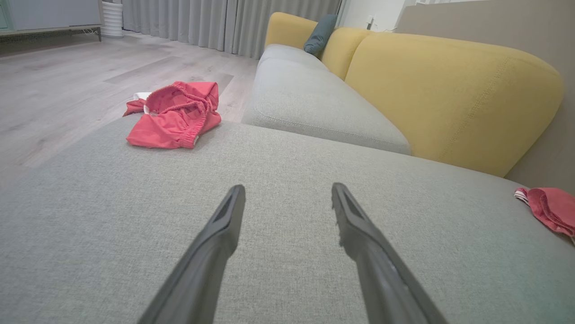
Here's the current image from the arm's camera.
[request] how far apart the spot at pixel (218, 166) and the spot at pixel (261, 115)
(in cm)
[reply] 37.3 cm
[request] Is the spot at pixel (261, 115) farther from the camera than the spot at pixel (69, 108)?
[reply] nope
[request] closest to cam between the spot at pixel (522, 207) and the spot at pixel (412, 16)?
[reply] the spot at pixel (522, 207)
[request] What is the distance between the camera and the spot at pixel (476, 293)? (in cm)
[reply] 22.5 cm
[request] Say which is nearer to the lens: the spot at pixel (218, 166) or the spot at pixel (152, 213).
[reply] the spot at pixel (152, 213)
